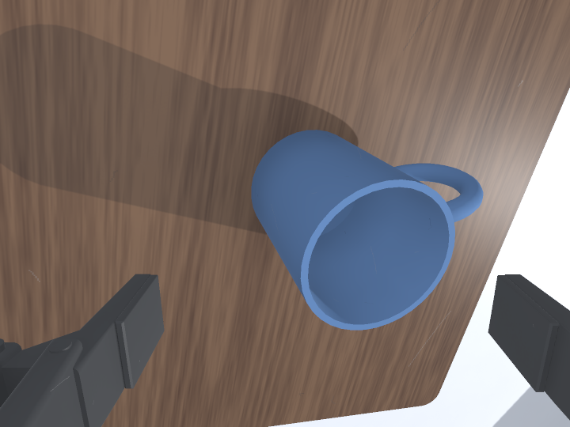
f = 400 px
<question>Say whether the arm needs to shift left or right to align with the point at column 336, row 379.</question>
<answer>I'd say right.</answer>
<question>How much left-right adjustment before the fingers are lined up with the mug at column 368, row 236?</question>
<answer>It comes to 3.2 centimeters to the right.</answer>
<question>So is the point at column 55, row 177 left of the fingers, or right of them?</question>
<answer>left</answer>
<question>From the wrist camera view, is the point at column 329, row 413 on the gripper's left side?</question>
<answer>no</answer>
